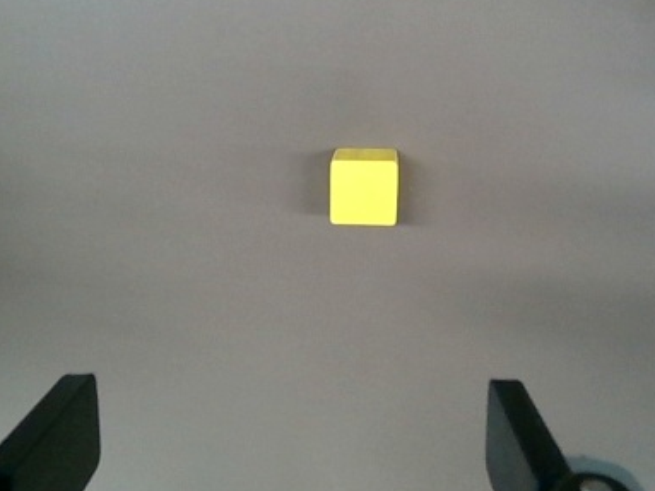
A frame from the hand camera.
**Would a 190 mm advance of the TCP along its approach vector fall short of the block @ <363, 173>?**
Yes

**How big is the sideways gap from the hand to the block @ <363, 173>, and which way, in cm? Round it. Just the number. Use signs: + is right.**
+3

